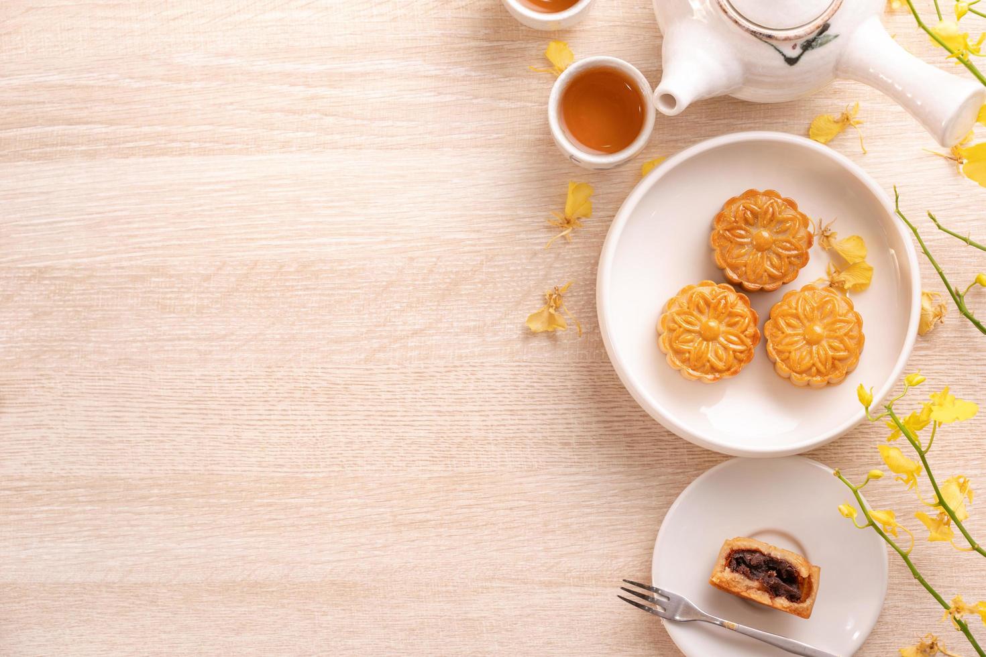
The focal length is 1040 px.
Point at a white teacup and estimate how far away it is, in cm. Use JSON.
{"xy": [577, 148], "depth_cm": 58.5}
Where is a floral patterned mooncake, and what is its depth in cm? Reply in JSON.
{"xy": [708, 331], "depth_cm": 57.1}
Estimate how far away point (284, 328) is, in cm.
61.6
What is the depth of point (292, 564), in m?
0.613
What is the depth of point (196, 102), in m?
0.616
